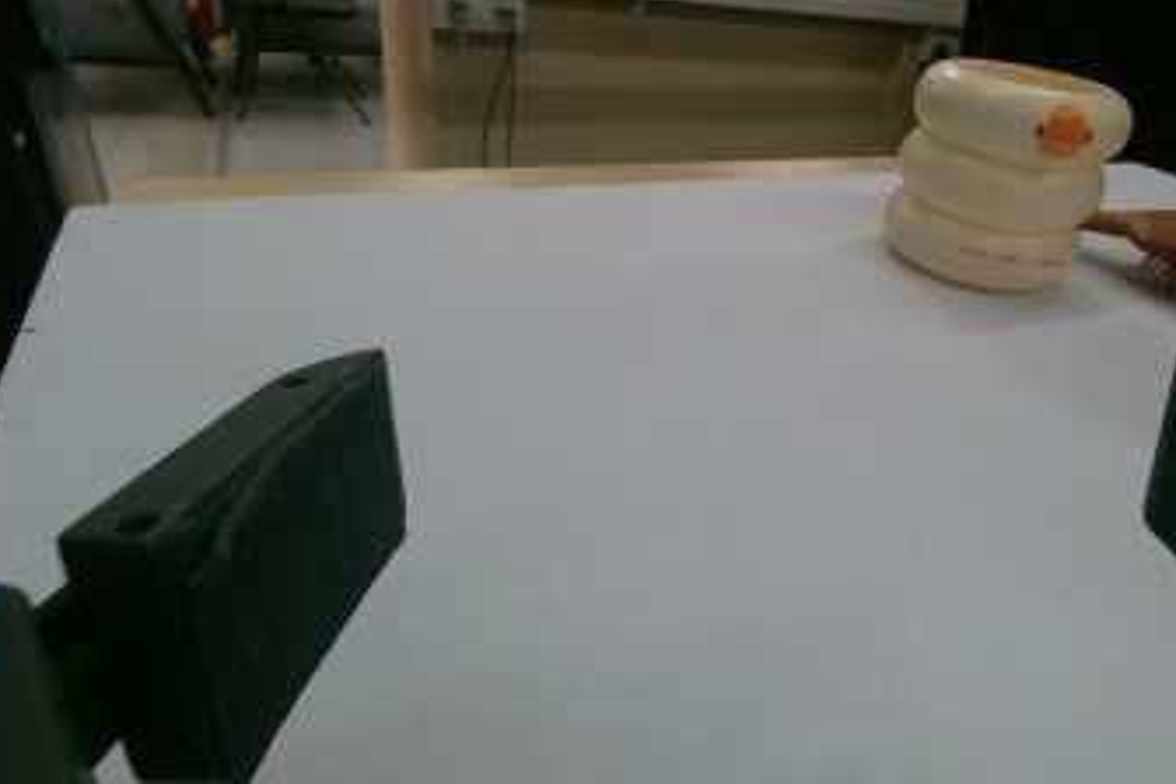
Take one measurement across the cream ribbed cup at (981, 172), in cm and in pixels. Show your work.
Physical span ~ 10.3 cm
Edges: (899, 152), (1100, 201)
Apparent span = sqrt((1100 - 899)**2 + (201 - 152)**2) = 207 px
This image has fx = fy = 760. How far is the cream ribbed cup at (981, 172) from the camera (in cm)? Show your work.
Depth = focal length * physical span / apparent span = 760 * 10.3 / 207 = 37.8 cm
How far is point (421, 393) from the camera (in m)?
0.26
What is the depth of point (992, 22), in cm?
152.1
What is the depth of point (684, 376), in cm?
29.0
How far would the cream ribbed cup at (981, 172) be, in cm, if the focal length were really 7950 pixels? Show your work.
Depth = focal length * physical span / apparent span = 7950 * 10.3 / 207 = 395.6 cm
